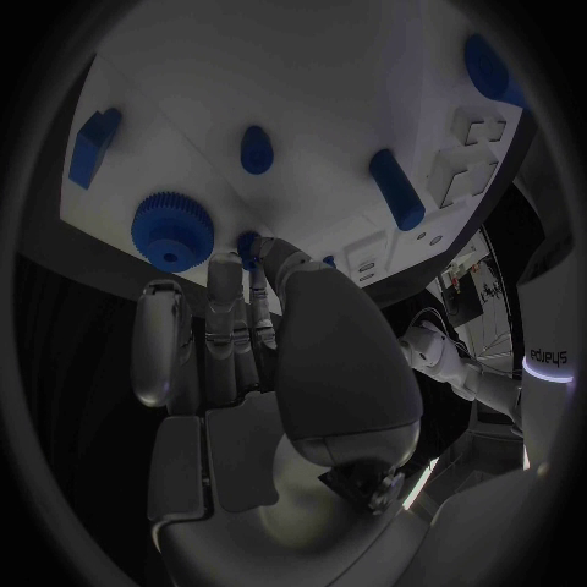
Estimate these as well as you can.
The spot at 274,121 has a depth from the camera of 0.056 metres.
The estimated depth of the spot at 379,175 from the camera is 0.074 metres.
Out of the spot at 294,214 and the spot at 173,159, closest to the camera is the spot at 173,159.
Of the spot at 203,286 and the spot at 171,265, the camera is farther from the spot at 203,286.
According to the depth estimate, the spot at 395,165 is 0.069 metres from the camera.
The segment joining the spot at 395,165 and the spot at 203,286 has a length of 0.211 metres.
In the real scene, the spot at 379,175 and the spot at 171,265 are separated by 0.150 metres, point to point.
